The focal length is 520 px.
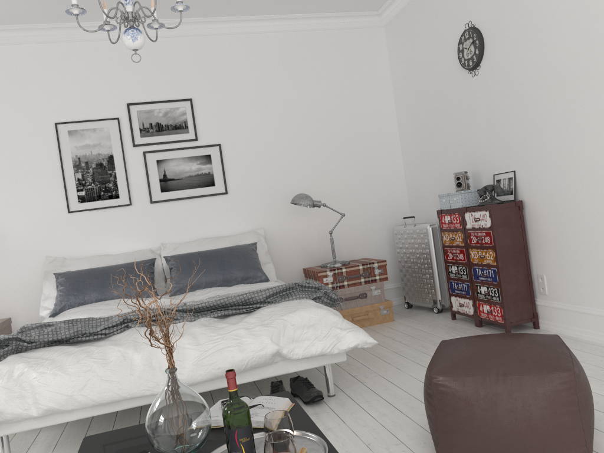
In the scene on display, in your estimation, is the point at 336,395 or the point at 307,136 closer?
the point at 336,395

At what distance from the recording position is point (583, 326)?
3.37m

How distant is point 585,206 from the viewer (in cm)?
323

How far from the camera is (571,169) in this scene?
10.8 feet

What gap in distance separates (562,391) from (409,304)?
10.8 ft

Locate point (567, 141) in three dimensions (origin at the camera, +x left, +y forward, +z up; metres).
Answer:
(-1.67, 3.30, 0.53)

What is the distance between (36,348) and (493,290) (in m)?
3.00

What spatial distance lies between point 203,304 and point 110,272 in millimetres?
1472

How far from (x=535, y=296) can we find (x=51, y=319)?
3548 millimetres

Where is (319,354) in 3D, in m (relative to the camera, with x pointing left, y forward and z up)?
(-0.09, 2.73, -0.67)

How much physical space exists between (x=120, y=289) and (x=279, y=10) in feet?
9.74

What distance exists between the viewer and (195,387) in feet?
8.85

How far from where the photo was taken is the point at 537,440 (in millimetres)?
1834

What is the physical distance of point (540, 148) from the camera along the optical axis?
3.54 meters

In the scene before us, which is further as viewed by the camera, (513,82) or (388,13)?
(388,13)

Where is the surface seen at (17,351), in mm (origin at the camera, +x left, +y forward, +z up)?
(1540, 2831, -675)

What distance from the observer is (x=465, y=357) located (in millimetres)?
2053

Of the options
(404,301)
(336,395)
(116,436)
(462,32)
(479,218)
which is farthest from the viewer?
(404,301)

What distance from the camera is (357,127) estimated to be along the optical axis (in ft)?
17.7

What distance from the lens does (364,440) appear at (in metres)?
2.35

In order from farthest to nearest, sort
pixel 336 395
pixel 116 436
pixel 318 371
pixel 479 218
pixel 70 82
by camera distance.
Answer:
pixel 70 82, pixel 479 218, pixel 318 371, pixel 336 395, pixel 116 436

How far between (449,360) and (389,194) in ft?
11.5

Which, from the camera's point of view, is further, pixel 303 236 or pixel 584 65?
pixel 303 236
